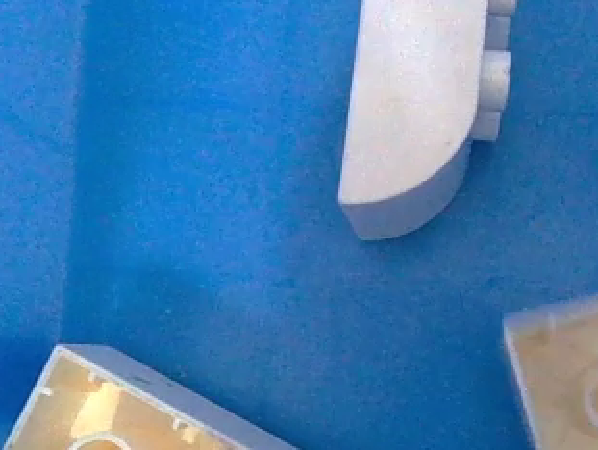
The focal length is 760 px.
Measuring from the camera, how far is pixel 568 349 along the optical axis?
115mm

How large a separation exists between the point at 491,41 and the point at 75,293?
0.09m

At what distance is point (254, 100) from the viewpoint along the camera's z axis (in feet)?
0.51

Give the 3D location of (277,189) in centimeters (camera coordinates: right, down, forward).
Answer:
(-0.4, -0.7, 15.0)

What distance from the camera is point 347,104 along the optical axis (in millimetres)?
150

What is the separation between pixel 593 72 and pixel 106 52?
0.315ft

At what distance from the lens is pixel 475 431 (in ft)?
0.44

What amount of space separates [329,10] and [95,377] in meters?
0.08

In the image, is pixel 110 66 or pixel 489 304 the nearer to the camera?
pixel 489 304

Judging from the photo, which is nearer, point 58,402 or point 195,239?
point 58,402

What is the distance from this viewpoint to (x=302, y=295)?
0.475 feet

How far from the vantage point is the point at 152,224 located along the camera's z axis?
15.3 centimetres

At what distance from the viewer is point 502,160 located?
0.465 ft

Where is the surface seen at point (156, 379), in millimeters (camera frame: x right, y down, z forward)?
(-25, 28, 137)

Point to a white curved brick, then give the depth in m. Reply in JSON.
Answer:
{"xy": [420, 35], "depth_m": 0.119}

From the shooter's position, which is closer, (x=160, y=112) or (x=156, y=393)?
(x=156, y=393)

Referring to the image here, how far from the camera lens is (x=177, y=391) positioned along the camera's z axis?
13.7 centimetres

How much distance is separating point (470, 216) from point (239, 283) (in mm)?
46
